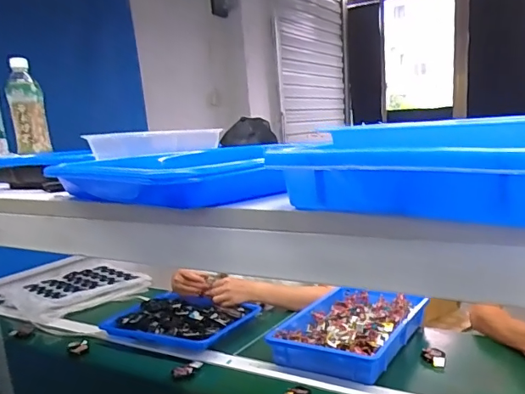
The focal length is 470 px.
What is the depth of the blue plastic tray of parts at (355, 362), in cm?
105.3
